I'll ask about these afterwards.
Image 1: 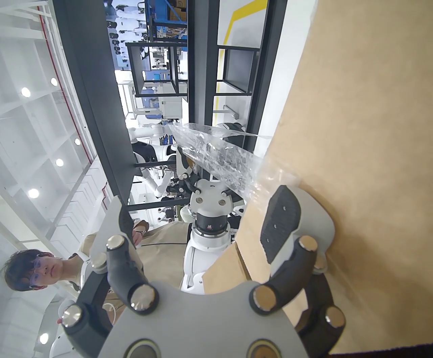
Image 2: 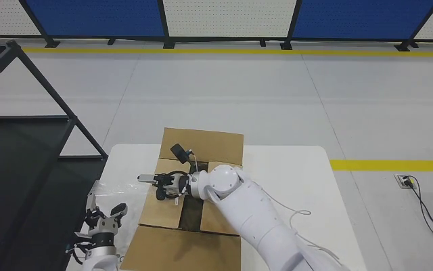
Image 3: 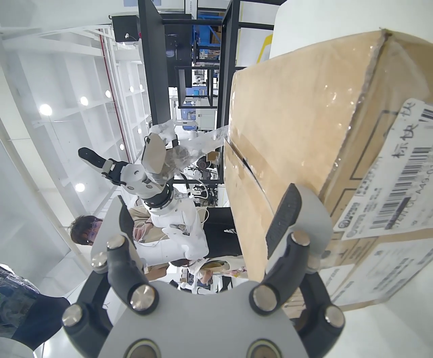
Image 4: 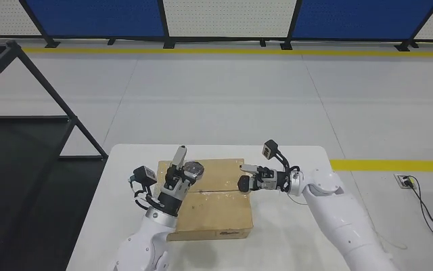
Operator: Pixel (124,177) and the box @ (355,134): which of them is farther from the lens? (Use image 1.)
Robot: Pixel (124,177)
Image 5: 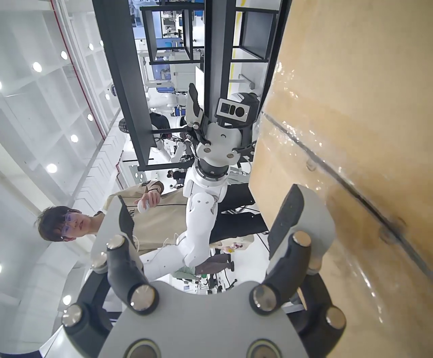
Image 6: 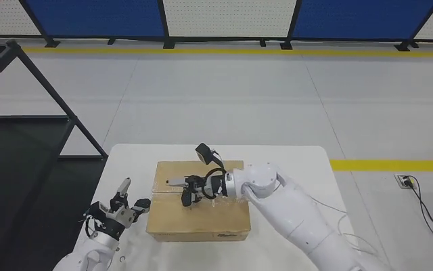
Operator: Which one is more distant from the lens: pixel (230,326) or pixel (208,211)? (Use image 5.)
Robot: Pixel (208,211)
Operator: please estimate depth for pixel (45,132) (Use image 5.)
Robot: 139.6 inches
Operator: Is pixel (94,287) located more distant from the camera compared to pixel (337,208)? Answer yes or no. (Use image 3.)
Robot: No
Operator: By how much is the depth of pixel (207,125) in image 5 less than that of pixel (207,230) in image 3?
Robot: 30.3 inches
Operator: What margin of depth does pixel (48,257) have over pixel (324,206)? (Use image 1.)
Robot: 25.7 inches
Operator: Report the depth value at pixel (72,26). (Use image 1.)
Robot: 13.2 inches
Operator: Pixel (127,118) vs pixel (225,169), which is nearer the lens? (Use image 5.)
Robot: Pixel (225,169)
